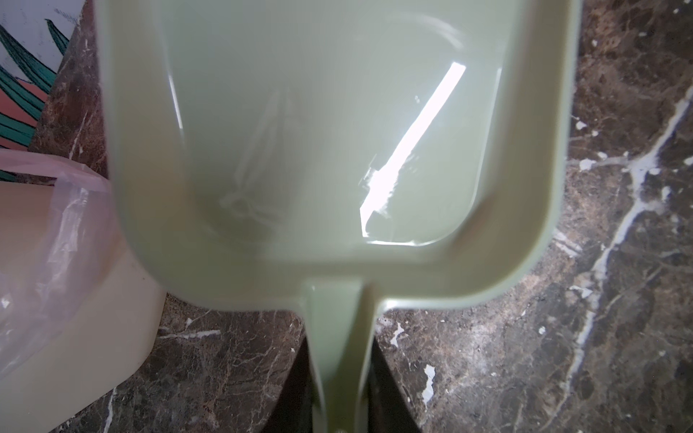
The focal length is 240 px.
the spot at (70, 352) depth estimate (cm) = 18.3
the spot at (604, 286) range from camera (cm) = 17.6
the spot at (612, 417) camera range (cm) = 17.4
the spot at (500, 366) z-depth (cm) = 19.2
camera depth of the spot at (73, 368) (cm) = 19.1
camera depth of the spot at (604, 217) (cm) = 17.6
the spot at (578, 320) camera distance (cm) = 18.0
